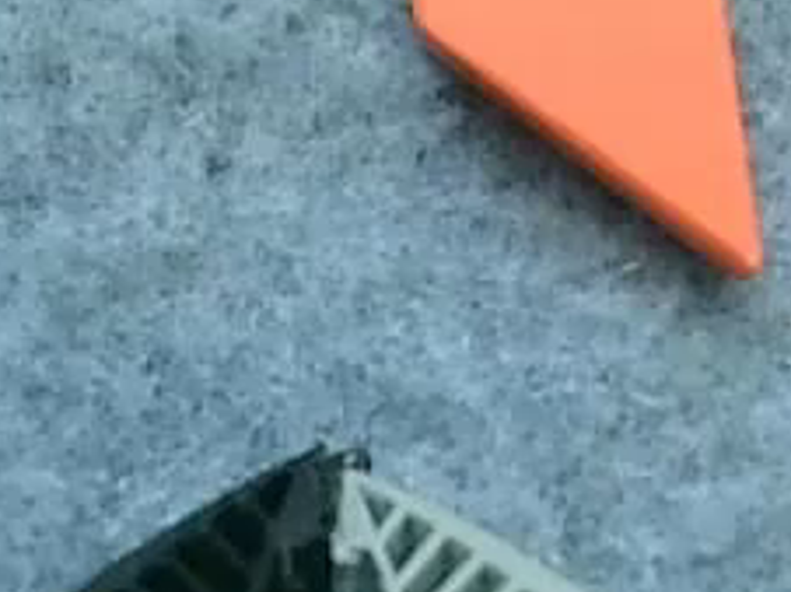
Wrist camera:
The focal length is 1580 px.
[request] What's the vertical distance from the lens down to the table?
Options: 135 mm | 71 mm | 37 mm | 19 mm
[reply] 135 mm
